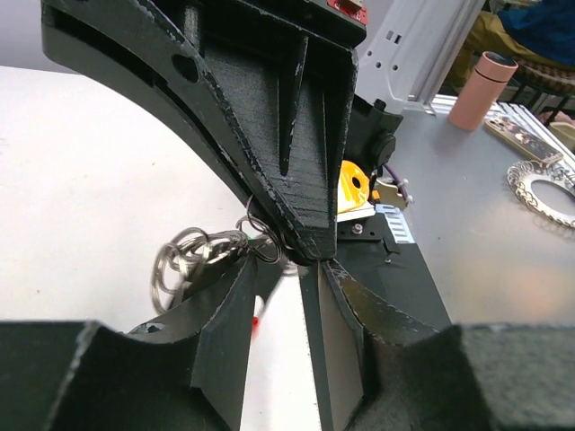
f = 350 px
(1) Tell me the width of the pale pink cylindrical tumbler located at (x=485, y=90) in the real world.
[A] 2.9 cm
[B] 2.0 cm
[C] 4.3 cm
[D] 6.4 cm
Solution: [D]
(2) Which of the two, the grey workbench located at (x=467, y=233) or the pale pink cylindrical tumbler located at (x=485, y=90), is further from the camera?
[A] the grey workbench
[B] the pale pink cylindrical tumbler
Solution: [B]
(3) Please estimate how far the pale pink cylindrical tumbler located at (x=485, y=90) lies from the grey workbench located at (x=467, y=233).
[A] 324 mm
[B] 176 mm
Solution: [A]
